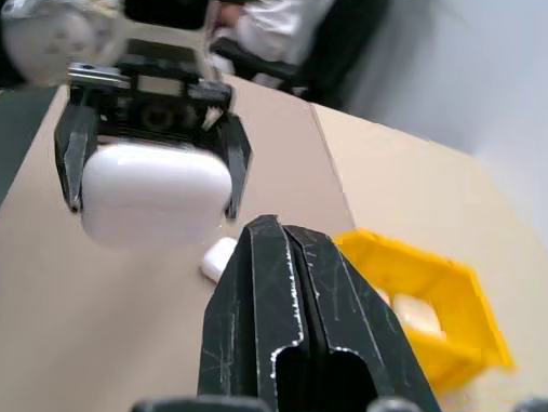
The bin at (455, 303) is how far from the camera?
~455 millimetres
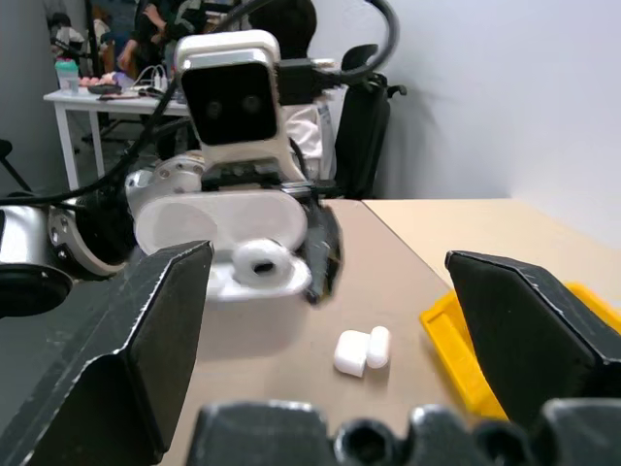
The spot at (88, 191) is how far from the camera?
~256 millimetres
